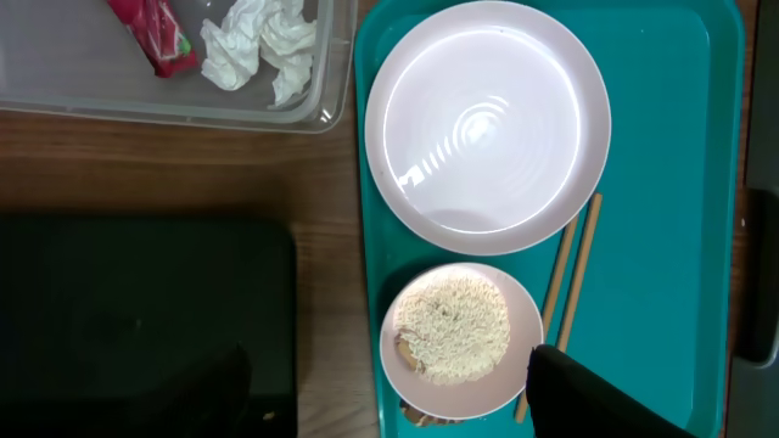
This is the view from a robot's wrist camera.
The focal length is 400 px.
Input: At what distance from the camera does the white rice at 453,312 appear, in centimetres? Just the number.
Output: 31.2
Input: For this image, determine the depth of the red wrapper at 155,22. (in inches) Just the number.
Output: 10.1
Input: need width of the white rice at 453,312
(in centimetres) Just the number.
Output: 8.3
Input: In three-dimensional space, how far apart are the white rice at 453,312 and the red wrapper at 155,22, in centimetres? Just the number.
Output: 29.2
